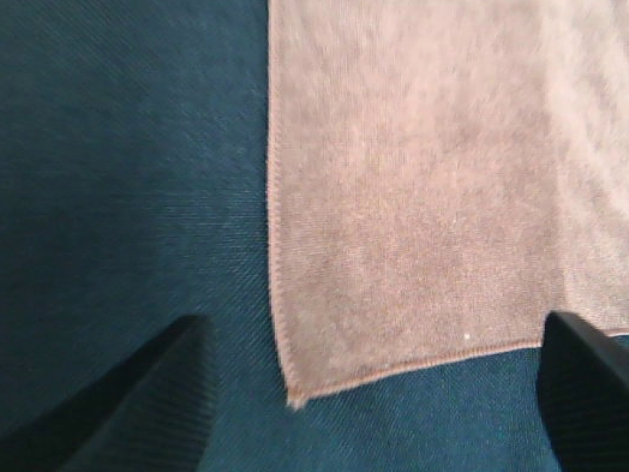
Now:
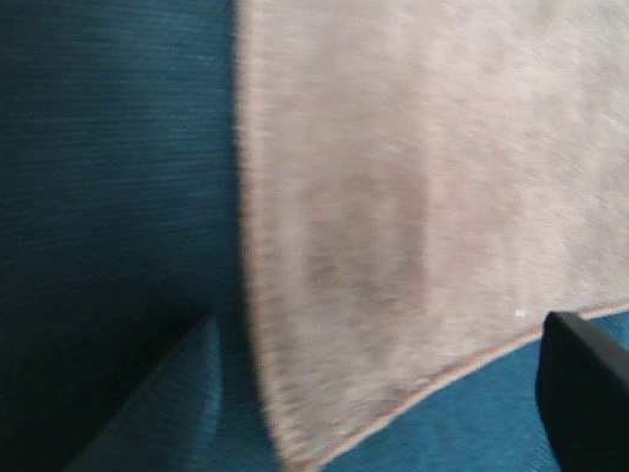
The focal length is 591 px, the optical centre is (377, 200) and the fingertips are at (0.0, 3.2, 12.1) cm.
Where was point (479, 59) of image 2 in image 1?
[417, 166]
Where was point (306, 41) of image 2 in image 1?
[302, 155]
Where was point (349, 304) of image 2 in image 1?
[333, 307]
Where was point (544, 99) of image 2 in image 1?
[470, 191]
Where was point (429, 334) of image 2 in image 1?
[391, 338]
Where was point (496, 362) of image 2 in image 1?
[447, 368]
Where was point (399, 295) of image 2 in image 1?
[368, 308]
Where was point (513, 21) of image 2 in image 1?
[441, 144]
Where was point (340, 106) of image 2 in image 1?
[323, 191]
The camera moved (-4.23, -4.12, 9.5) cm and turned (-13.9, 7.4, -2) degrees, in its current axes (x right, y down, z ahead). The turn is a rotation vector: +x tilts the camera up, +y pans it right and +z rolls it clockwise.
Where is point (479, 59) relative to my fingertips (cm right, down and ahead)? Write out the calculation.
In image 1: (417, 166)
Lens distortion: small
Without the rotation = (417, 166) rotated by (13.9, -7.4, 2) degrees = (344, 17)
Shift in x = 344 - 479 = -135 px
Pixels from centre = 344 - 377 = -33 px
Depth = (focal length · move right - pixels from centre · move ahead) / shift = (591 · (-4.23) - (-33) · 9.5) / (-135) = (-2499.93 - (-313.5)) / (-135) = -2186.43 / (-135) = 16.2 cm
Right of the camera = (x - centre x) · depth / focal length = (479 - 377) · 16.2 / 591 = 2.8 cm
Down from the camera = (y - centre y) · depth / focal length = (59 - 200) · 16.2 / 591 = -3.9 cm
From the fingertips = (right, down, depth) - fingertips = (2.8, -3.9, 16.2) - (0.0, 3.2, 12.1) = (2.8, -7.1, 4.1) cm
Is that point where the fingertips would close? no
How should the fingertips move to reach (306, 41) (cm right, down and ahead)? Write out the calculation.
In image 1: (302, 155)
Lens distortion: small
Without the rotation = (302, 155) rotated by (13.9, -7.4, 2) degrees = (221, -3)
Shift in x = 221 - 306 = -85 px
Pixels from centre = 221 - 377 = -156 px
Depth = (focal length · move right - pixels from centre · move ahead) / shift = (591 · (-4.23) - (-156) · 9.5) / (-85) = (-2499.93 - (-1482)) / (-85) = -1017.93 / (-85) = 12.0 cm
Right of the camera = (x - centre x) · depth / focal length = (306 - 377) · 12.0 / 591 = -1.4 cm
Down from the camera = (y - centre y) · depth / focal length = (41 - 200) · 12.0 / 591 = -3.2 cm
From the fingertips = (right, down, depth) - fingertips = (-1.4, -3.2, 12.0) - (0.0, 3.2, 12.1) = (-1.4, -6.4, -0.1) cm
Is that point where the fingertips would close? no
